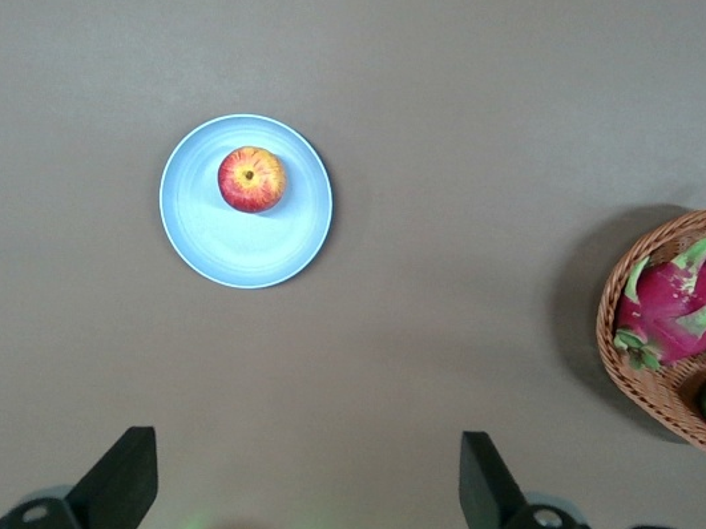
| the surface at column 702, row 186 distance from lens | 23.8 inches |
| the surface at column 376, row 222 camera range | 24.1 inches |
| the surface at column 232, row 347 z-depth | 25.1 inches |
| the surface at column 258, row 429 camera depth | 25.9 inches |
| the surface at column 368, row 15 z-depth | 22.4 inches |
